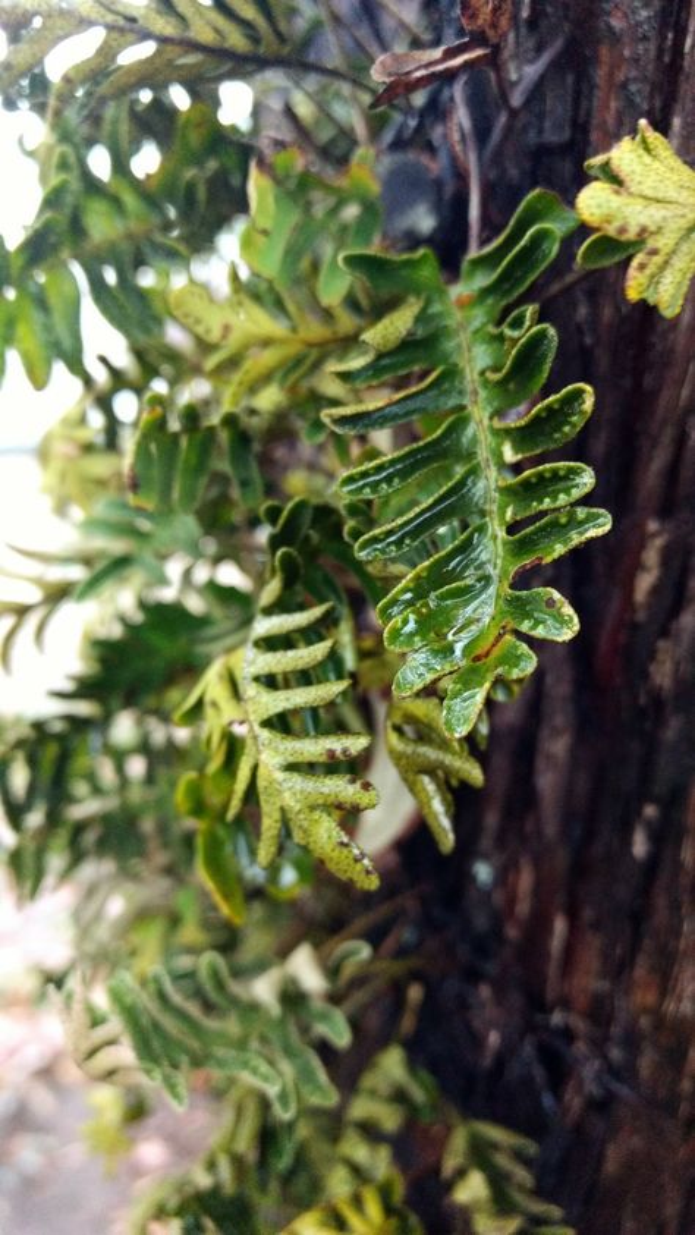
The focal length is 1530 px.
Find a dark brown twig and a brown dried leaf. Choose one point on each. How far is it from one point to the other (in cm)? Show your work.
Dark brown twig: pixel (471, 166), depth ≈ 26.7 cm
Brown dried leaf: pixel (423, 68), depth ≈ 23.7 cm
Difference across the image ≈ 1.2 cm
Depth difference = 26.7 − 23.7 = 3.0 cm
Total distance = √(difference across the image² + depth difference²) = √(1.2² + 3.0²) = 3.2 cm
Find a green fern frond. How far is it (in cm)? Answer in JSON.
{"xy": [468, 464], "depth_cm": 23.5}
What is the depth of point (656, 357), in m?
0.271
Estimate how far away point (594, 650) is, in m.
0.303
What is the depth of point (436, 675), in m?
0.205
